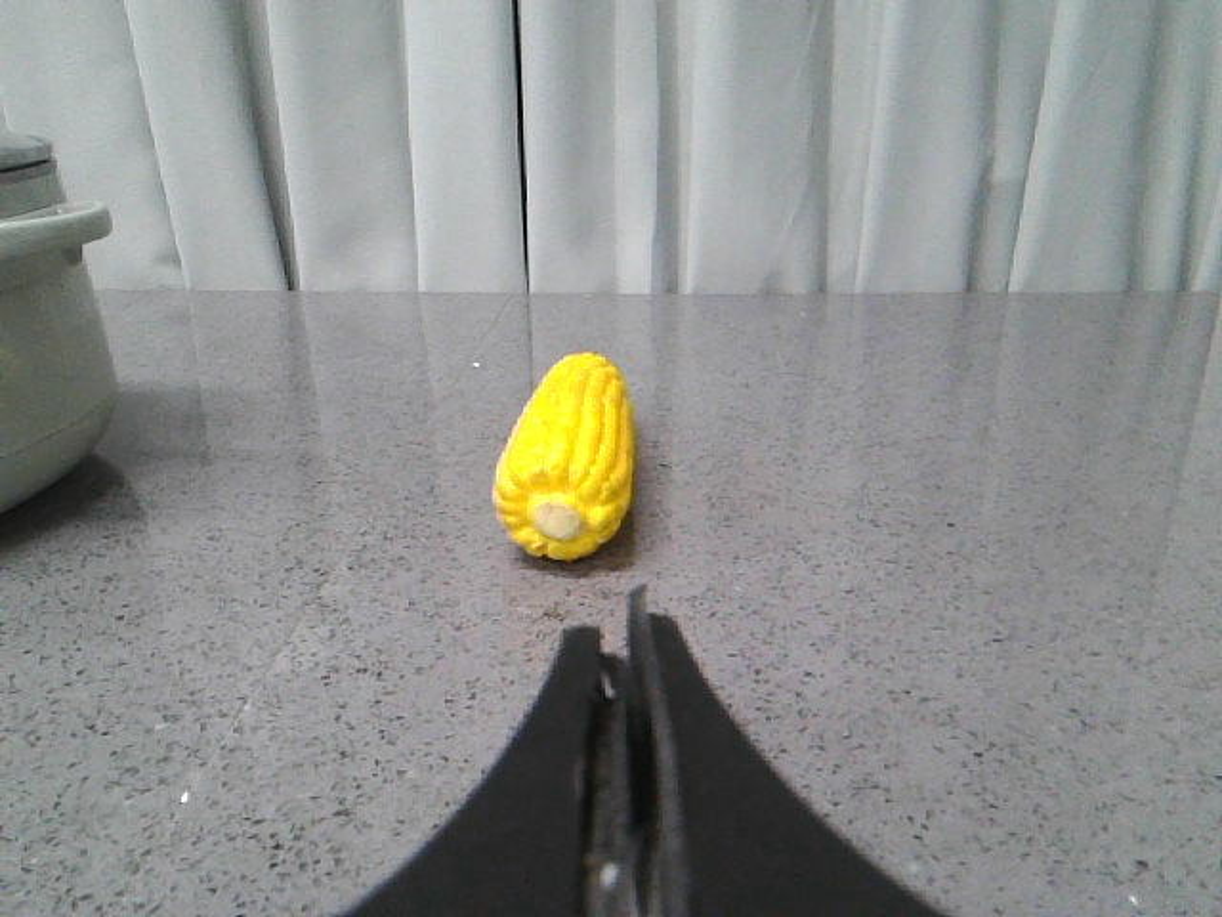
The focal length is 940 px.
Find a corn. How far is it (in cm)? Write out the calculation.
Pixel: (562, 459)
Opposite edges: (500, 452), (634, 459)
Span in the image = √((634 − 500)² + (459 − 452)²) = 134 px
Actual span ≈ 5.1 cm
Depth = focal length × actual span / span in the image = 940 × 5.1 / 134 = 35.8 cm
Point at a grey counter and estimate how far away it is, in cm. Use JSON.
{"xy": [919, 574], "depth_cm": 34.4}
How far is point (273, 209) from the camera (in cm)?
77.6
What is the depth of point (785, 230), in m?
0.753
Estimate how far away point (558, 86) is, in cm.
71.5
